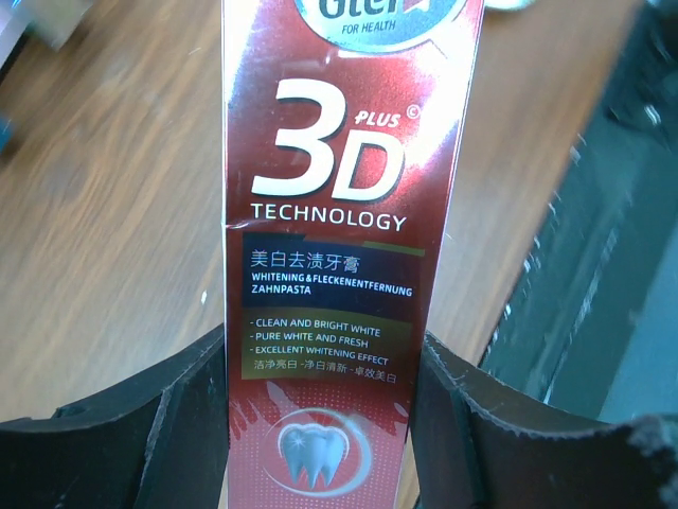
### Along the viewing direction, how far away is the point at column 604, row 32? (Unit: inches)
Roughly 15.3 inches from the viewpoint.

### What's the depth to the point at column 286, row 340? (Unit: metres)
Maybe 0.116 metres.

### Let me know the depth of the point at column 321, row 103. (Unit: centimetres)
Close to 9.6 centimetres.

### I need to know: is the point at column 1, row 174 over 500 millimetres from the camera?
no

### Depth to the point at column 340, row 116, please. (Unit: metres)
0.097 metres.

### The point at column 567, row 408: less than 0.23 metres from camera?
no

